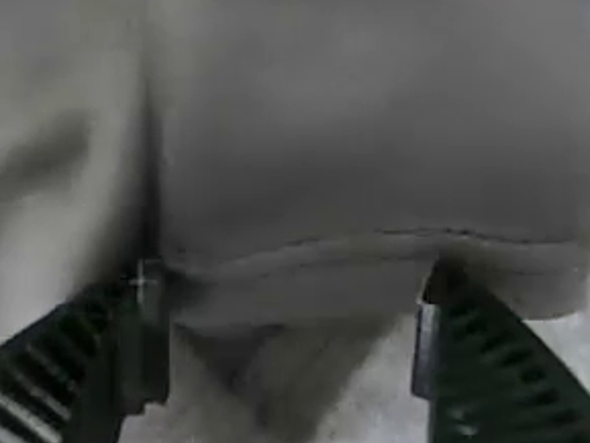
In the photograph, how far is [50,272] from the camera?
0.395ft

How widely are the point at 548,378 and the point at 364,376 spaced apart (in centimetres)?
5.5

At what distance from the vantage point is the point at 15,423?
9.6 cm

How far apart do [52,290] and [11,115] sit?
0.024 m

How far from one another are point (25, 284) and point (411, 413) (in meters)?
0.072

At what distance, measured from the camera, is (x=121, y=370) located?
11.7cm

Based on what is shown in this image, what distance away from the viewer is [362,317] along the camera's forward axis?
14.2 cm

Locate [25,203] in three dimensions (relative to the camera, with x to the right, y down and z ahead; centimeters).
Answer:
(-3.4, -0.2, 11.7)

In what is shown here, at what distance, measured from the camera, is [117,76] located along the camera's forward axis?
0.114 meters

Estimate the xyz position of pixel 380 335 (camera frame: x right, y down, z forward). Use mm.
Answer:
(14, 18, 154)

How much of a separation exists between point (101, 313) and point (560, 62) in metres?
0.069

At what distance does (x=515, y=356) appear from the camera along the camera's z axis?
0.110 metres

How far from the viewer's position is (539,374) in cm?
10.7

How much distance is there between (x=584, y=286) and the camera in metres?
0.152

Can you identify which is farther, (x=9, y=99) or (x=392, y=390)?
(x=392, y=390)

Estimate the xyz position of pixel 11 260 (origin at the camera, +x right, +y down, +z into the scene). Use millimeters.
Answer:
(-37, 5, 119)

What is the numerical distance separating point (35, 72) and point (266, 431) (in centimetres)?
7.5

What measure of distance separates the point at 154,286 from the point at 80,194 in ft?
0.050

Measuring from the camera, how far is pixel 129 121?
4.54 inches
